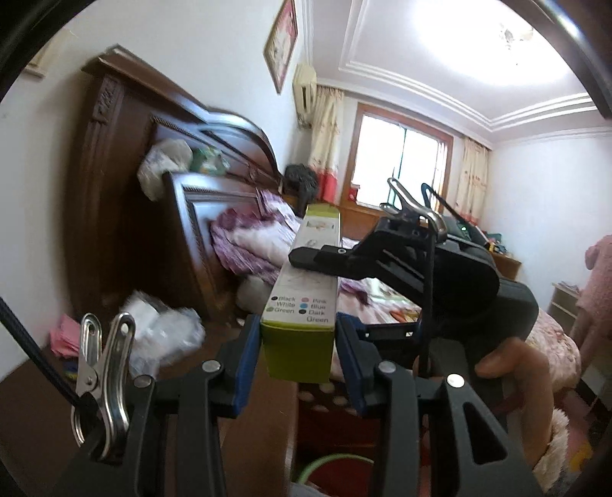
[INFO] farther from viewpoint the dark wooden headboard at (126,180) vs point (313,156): Point (313,156)
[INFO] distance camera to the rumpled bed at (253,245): 60.6 cm
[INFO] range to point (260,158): 127.3 cm
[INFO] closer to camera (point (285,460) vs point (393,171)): Point (285,460)
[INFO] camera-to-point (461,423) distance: 4.4 cm
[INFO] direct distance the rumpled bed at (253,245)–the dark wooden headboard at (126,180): 35.6 cm
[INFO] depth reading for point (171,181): 37.5 cm
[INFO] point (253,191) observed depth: 104.5 cm
